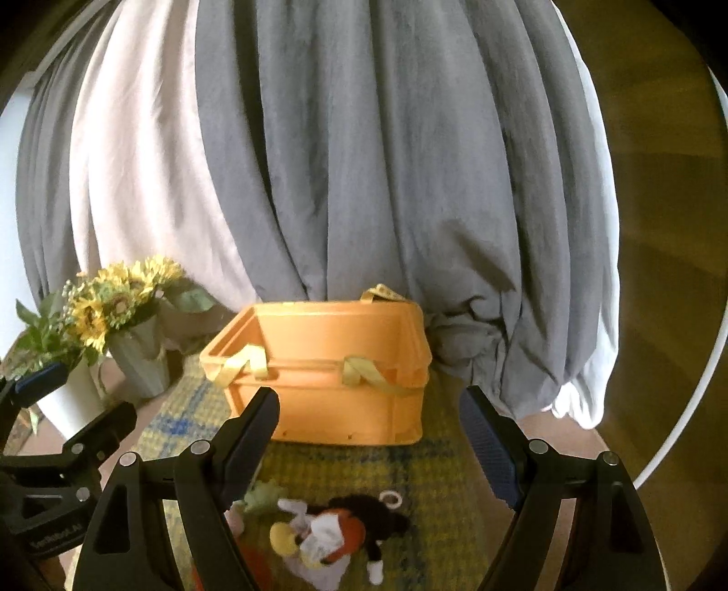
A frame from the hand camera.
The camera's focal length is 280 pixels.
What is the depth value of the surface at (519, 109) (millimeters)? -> Somewhere near 245 mm.
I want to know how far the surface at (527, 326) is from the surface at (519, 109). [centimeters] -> ~31.2 cm
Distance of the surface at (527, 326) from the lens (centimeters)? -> I'd estimate 37.9 cm.
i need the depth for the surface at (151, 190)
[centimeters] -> Depth: 40.0 cm.
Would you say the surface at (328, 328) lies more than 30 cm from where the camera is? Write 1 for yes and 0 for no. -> 1
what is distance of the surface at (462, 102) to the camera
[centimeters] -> It's about 27.7 cm away.
